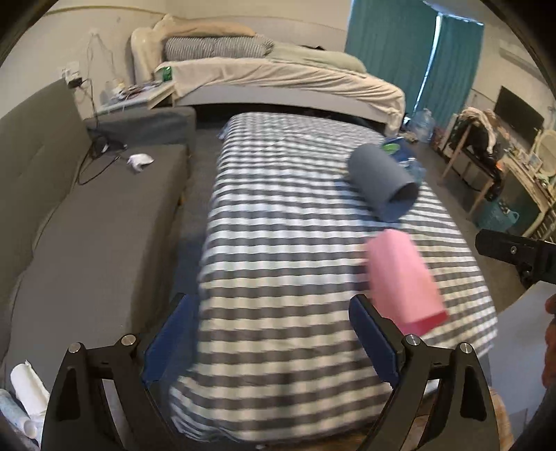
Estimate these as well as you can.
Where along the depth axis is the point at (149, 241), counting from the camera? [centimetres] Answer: That's 46.4 centimeters.
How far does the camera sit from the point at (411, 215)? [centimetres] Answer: Looks like 26.8 centimeters.
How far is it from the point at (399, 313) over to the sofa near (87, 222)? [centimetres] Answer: Approximately 71.6 centimeters.
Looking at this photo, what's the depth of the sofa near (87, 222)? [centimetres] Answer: Looks like 45.5 centimeters.
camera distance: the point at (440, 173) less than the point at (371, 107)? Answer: Nope
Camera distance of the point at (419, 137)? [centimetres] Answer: Somewhere near 209.7 centimeters.
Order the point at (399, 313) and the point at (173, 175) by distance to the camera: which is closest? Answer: The point at (399, 313).
